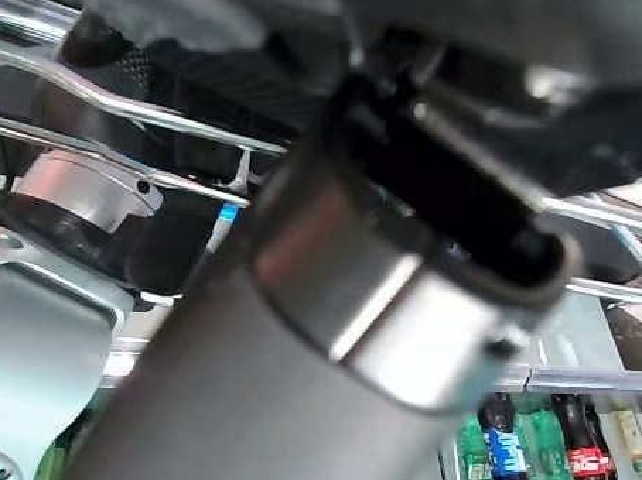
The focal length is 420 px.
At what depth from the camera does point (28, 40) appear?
0.61 metres

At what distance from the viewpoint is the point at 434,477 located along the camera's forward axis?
2.683ft

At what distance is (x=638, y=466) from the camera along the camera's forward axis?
986 mm

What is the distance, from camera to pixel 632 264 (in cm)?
122.1

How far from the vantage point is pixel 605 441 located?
3.380 feet

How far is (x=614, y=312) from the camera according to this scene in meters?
1.51

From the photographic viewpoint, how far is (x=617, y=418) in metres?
1.05
